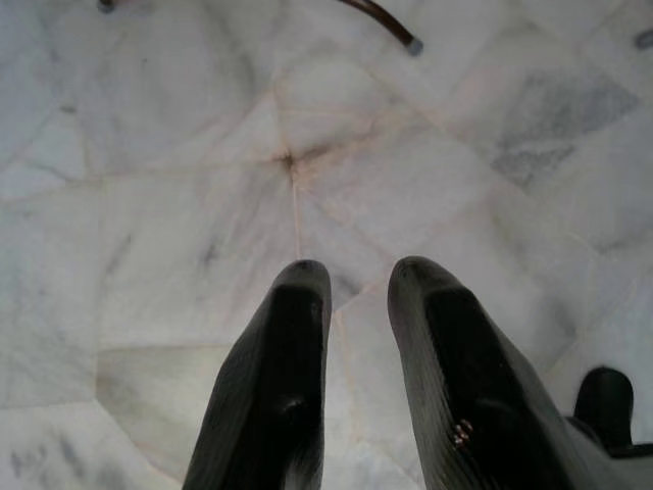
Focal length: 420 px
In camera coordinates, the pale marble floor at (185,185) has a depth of 787 mm.
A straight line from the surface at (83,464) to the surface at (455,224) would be 763 mm long.
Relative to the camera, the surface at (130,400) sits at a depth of 719 mm.
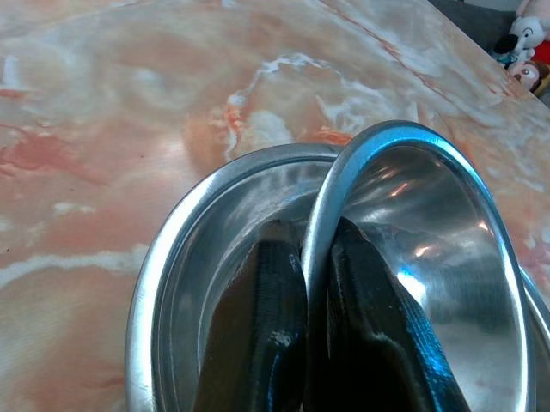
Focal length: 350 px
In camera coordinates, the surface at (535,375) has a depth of 139 mm.
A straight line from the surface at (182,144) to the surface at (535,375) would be 206 mm long.
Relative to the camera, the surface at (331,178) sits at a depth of 88 mm.
